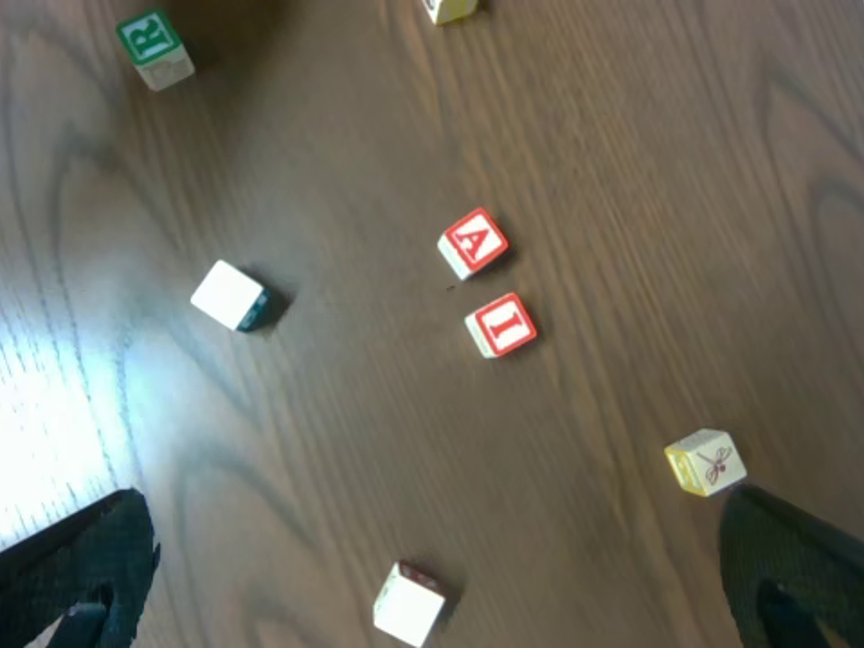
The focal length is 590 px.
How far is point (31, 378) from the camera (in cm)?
34.5
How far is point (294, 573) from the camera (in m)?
0.350
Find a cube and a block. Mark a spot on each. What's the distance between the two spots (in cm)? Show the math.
Cube: pixel (409, 602), depth ≈ 32.7 cm
Block: pixel (706, 461), depth ≈ 35.5 cm
Difference in the image plane ≈ 19.5 cm
Depth difference = 35.5 − 32.7 = 2.8 cm
Distance = √(difference in the image plane² + depth difference²) = √(19.5² + 2.8²) = 19.7 cm
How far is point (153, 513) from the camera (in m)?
0.345
